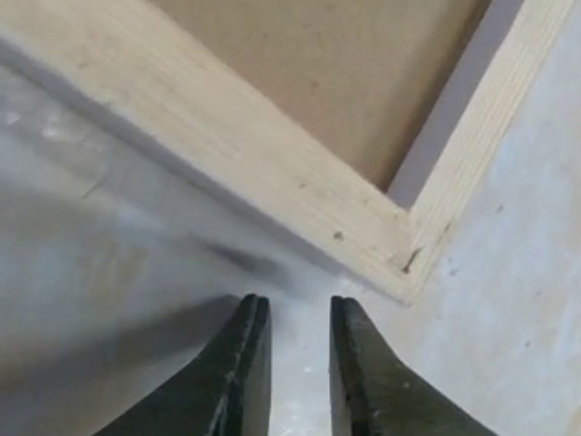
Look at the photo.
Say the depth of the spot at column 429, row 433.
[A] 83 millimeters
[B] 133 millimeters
A
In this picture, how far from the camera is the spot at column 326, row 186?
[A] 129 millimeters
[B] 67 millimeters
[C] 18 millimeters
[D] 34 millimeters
A
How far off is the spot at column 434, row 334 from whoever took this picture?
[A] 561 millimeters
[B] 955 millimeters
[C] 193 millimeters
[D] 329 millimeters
C
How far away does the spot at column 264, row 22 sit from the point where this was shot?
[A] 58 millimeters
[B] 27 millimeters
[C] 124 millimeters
C
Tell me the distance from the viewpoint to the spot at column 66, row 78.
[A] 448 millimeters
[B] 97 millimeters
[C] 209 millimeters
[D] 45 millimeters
B
